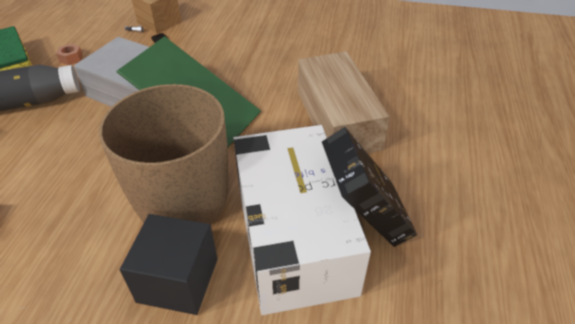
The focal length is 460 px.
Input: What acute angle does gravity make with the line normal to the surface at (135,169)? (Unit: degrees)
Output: About 90 degrees.
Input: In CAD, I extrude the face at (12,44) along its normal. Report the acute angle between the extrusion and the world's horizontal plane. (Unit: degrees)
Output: About 90 degrees.
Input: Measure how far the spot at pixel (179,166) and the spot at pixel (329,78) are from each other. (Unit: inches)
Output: About 8.2 in.
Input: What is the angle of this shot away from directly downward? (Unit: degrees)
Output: About 44 degrees.
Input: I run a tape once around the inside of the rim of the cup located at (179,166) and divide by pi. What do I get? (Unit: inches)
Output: About 3.6 in.
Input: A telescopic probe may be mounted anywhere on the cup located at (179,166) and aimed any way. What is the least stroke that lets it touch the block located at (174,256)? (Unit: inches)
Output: About 0.4 in.
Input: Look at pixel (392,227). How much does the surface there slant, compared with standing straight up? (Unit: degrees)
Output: About 0 degrees.
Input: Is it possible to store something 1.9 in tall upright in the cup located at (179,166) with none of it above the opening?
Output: Yep.
